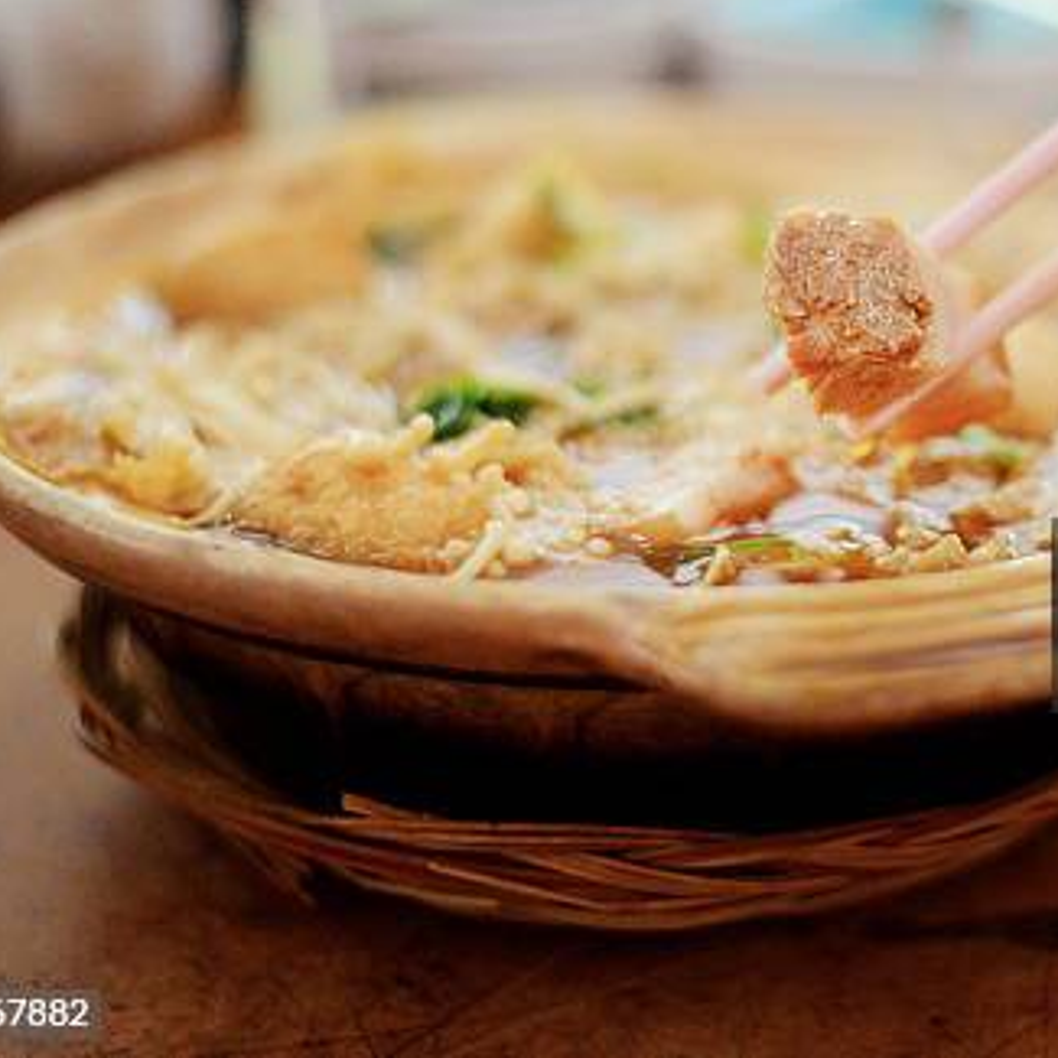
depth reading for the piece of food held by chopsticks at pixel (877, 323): 0.41 metres
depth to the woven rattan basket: 0.40 metres
